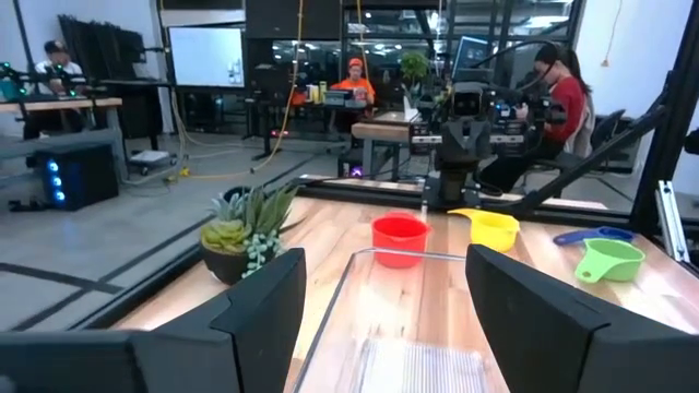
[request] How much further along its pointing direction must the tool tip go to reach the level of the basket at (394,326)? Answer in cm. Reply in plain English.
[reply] In the pointing direction, the distance still to close between the jaws and the basket at (394,326) is 22.6 centimeters.
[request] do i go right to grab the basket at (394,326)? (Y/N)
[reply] Y
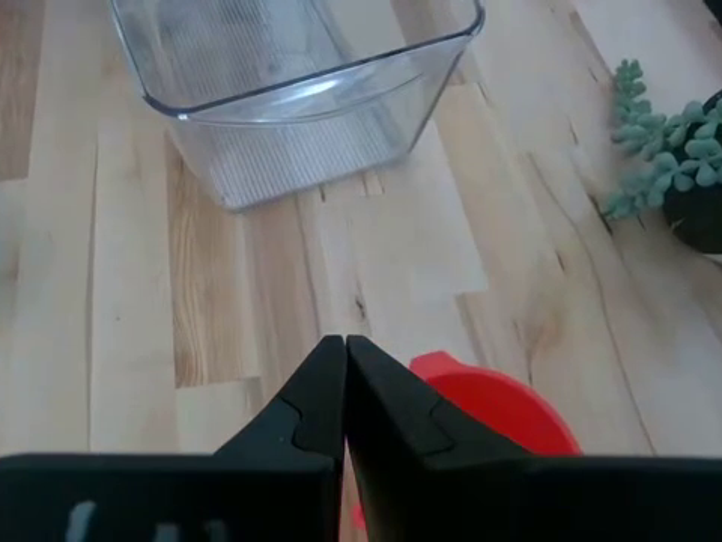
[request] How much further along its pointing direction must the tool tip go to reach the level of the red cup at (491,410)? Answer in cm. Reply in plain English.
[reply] In the pointing direction, the distance still to close between the jaws and the red cup at (491,410) is 7.7 centimeters.
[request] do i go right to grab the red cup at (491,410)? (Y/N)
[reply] Y
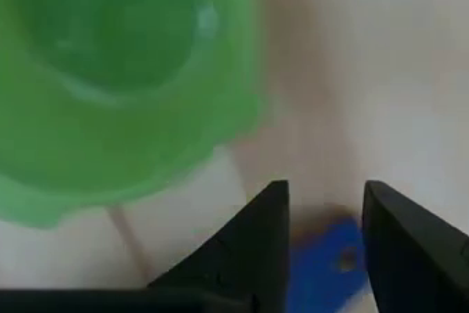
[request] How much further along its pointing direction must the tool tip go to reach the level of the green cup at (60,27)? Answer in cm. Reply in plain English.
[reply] In the pointing direction, the distance still to close between the jaws and the green cup at (60,27) is 1.9 centimeters.
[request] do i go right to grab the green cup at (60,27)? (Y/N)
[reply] N
